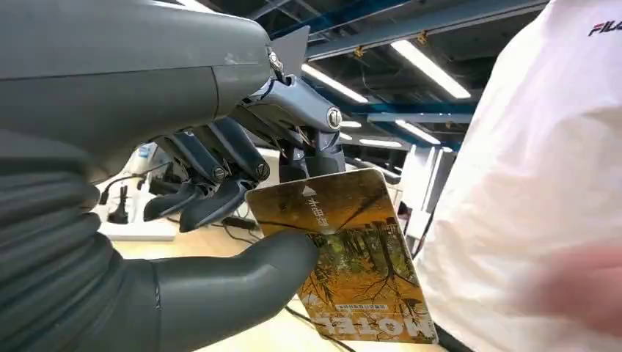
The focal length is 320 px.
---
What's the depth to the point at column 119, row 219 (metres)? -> 0.610
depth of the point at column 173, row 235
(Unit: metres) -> 0.690
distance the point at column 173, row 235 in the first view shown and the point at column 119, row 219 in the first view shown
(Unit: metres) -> 0.115
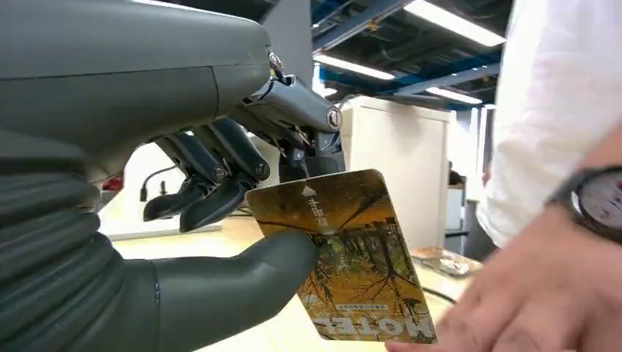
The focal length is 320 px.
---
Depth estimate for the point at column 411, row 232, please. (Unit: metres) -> 0.502
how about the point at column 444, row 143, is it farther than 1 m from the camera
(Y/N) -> N
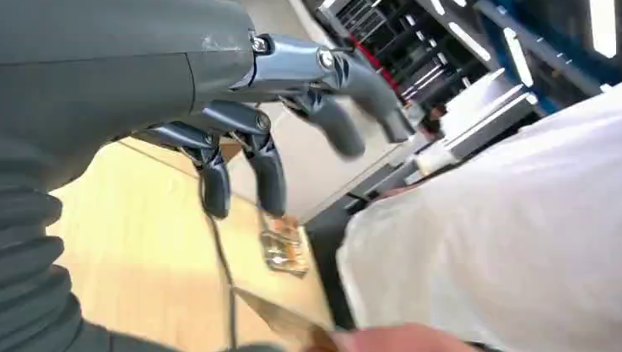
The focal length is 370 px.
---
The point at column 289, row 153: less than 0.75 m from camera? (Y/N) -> Y
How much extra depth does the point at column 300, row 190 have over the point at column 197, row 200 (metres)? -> 0.103
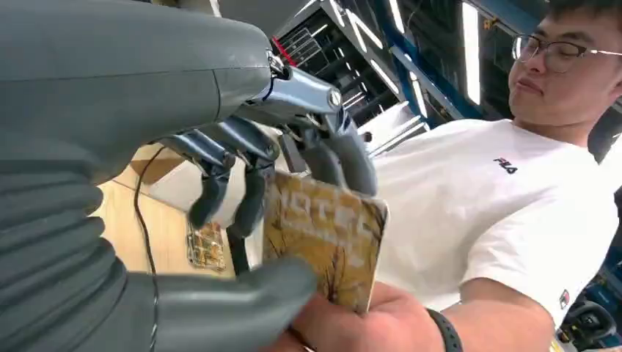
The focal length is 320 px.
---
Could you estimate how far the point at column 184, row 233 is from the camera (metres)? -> 0.575
